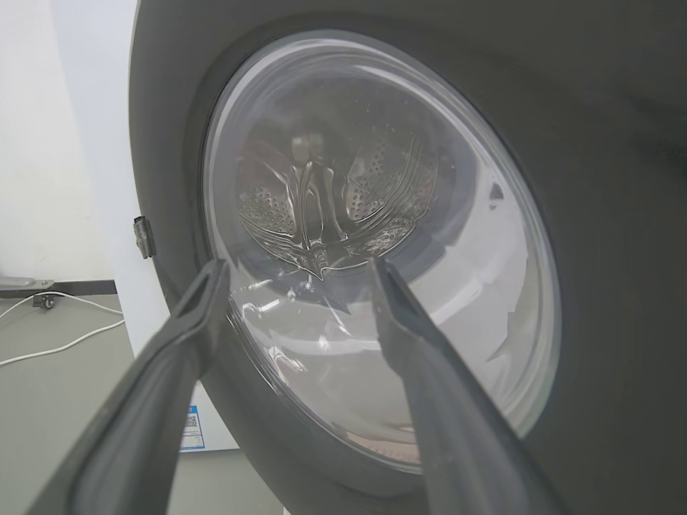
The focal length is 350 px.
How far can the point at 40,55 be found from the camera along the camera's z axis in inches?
29.05

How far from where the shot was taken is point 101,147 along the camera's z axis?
1.134 ft

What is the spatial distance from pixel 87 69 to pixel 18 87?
2.464 ft

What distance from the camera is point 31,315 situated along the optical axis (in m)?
0.935

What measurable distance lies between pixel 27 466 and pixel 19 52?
0.910m

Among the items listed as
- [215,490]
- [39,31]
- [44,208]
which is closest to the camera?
[215,490]

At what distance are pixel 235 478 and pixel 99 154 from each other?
0.549 metres

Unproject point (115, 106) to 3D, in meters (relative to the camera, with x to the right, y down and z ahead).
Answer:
(-0.233, -0.154, 0.331)

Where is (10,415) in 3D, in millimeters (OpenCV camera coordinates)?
(-693, 333, 653)

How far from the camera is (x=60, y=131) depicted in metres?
0.823

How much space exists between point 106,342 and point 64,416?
23.1 centimetres

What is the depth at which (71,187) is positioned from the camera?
891 mm

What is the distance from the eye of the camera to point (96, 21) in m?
0.295

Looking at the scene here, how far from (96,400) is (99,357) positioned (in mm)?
163

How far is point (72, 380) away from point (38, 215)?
1.658 feet

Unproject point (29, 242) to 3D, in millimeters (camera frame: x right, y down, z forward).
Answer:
(-931, -42, 940)

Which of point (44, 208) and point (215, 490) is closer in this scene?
point (215, 490)

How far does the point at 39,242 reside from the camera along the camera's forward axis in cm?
94.6

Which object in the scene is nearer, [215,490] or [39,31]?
[215,490]

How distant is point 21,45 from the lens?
2.362 ft

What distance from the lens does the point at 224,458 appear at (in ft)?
2.016

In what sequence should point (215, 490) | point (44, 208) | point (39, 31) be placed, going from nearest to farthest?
point (215, 490)
point (39, 31)
point (44, 208)

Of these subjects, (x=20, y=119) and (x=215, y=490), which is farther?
(x=20, y=119)
